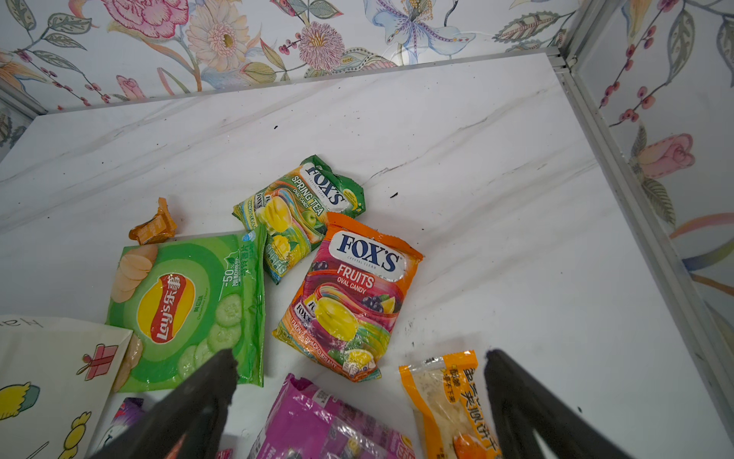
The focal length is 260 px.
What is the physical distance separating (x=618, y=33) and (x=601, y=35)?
32mm

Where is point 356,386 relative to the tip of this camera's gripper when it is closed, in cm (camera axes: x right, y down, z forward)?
(-0.2, 11.7, 18.1)

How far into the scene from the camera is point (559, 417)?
0.209 feet

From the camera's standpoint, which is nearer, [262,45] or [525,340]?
[525,340]

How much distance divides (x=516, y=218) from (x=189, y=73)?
0.659 metres

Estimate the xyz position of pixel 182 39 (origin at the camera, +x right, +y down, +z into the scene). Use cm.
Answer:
(-33.2, -31.8, 48.4)

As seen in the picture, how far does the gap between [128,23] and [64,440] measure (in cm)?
58.8

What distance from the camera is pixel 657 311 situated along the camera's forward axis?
267 mm

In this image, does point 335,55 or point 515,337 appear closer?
point 515,337

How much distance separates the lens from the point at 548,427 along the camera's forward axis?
0.215ft

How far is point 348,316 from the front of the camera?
0.265 m

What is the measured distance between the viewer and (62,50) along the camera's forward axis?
0.504 meters

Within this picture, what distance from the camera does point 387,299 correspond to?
0.878 ft

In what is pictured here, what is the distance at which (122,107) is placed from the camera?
56.4 centimetres

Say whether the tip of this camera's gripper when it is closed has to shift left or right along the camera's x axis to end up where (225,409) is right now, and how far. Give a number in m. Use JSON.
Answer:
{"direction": "left", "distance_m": 0.048}

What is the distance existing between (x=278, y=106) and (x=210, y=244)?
0.274 metres

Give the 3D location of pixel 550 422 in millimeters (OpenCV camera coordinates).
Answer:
(49, 48, 65)

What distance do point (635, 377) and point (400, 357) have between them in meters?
0.223

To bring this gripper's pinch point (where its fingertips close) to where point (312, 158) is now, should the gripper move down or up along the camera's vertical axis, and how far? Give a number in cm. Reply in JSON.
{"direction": "up", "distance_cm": 14.1}

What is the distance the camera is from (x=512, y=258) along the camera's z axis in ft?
1.016

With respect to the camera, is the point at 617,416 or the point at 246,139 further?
the point at 246,139

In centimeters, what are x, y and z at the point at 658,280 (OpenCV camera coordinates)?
(32.7, 6.2, 27.9)

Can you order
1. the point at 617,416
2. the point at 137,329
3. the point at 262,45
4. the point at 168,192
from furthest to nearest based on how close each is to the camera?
the point at 262,45 → the point at 168,192 → the point at 137,329 → the point at 617,416

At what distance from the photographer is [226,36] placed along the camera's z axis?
0.481 metres

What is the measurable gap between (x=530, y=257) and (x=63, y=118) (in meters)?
0.952

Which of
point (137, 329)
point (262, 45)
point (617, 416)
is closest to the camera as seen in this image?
point (617, 416)

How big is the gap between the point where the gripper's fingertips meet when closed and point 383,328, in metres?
0.177
